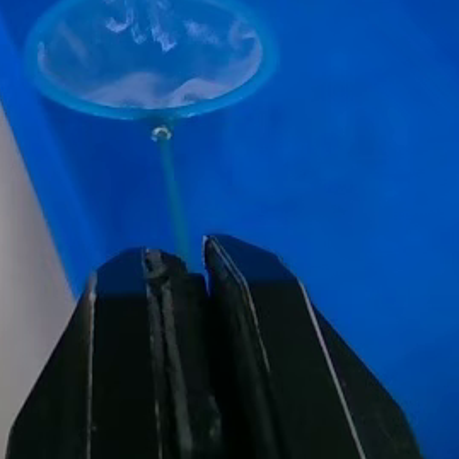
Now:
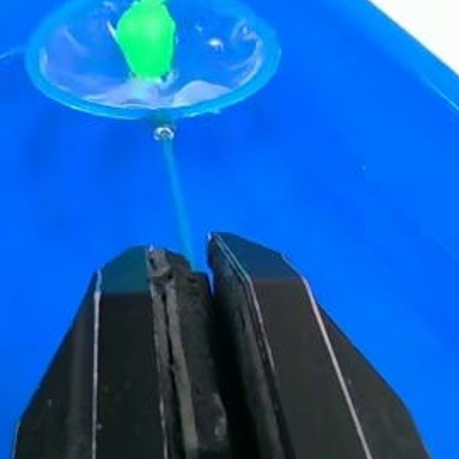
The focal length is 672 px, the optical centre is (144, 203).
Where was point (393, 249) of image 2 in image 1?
out of view
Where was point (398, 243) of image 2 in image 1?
out of view
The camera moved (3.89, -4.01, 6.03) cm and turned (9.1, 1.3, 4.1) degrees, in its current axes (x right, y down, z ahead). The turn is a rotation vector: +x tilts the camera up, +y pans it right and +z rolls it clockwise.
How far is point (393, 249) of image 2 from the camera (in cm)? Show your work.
Same point in image 1: out of view, so can't triangulate
Estimated depth ≈ 21.2 cm
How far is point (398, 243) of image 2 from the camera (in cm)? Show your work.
Same point in image 1: out of view, so can't triangulate
Estimated depth ≈ 21.2 cm
